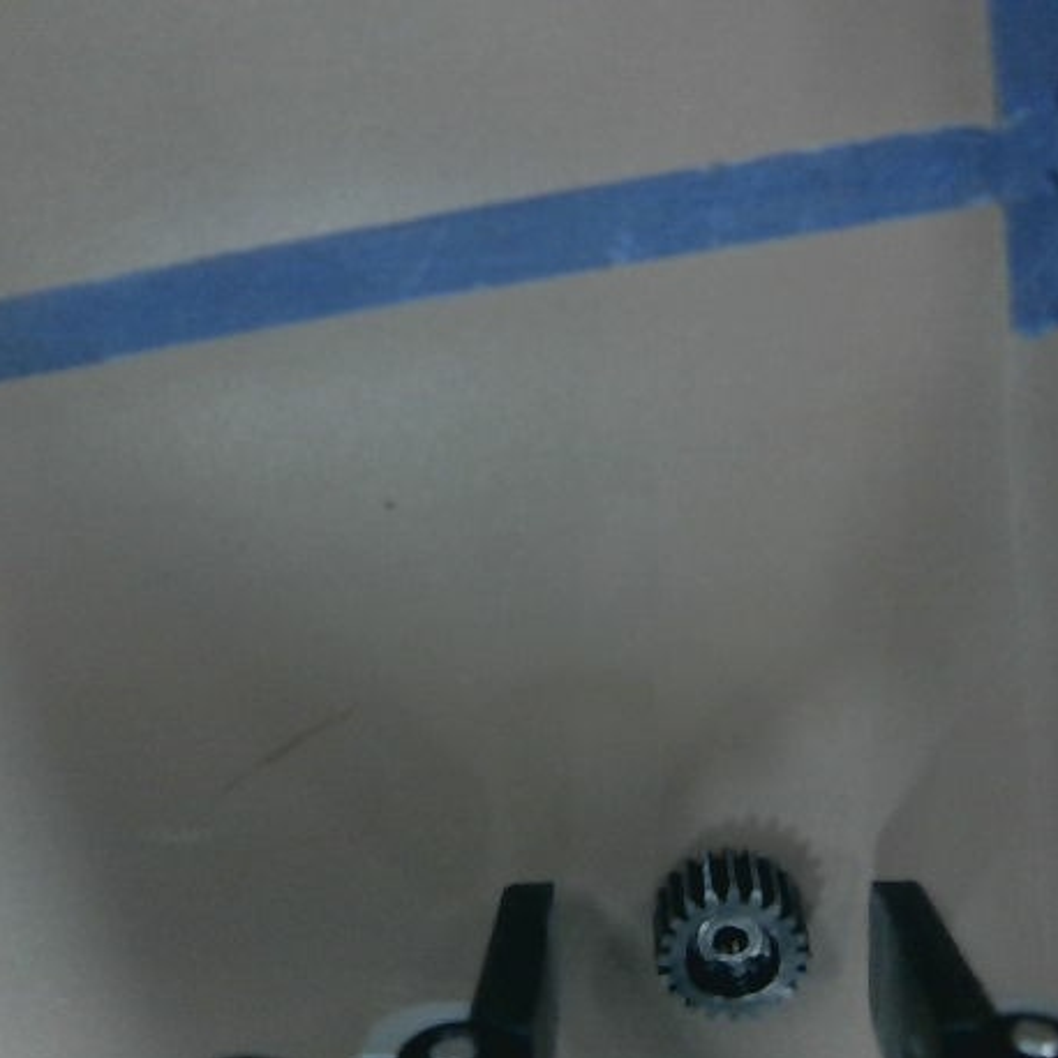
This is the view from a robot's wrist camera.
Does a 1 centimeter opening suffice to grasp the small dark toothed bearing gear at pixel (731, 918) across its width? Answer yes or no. no
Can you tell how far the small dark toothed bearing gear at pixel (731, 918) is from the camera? 15.2 centimeters
